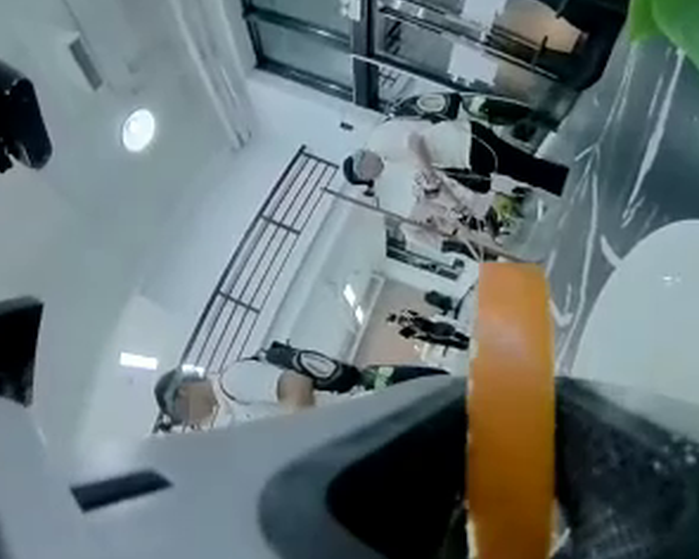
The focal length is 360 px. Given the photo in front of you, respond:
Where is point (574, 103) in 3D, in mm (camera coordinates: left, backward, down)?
(-2343, -3029, -1926)

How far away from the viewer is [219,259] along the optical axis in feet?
17.819

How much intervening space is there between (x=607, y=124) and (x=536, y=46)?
3.560 m

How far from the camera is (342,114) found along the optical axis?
479.0 centimetres

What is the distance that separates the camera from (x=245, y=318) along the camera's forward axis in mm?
5255

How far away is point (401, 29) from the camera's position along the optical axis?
342.1cm

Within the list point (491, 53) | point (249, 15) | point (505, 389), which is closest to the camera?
point (505, 389)

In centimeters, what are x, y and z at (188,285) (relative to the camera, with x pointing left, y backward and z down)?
(228.9, -543.8, 12.9)

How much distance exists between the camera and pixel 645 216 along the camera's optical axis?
164 millimetres

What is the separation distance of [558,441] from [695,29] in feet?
0.731

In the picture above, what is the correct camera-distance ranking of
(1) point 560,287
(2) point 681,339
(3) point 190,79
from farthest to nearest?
(3) point 190,79 > (1) point 560,287 > (2) point 681,339

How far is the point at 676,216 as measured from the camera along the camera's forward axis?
131 mm

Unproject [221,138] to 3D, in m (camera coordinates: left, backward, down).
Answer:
(2.176, -5.843, -2.144)

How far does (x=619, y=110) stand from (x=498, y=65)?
3.813 meters

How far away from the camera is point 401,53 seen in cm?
373.3

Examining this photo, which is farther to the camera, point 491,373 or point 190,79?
point 190,79

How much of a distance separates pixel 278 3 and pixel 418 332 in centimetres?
477.9

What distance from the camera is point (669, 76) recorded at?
6.19 inches

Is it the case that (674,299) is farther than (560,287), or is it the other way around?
(560,287)

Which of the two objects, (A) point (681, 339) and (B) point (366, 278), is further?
(B) point (366, 278)

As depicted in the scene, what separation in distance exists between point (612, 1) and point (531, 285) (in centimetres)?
201.4

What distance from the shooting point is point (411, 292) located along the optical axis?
18.114 feet

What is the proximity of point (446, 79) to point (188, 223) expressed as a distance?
4.223 metres
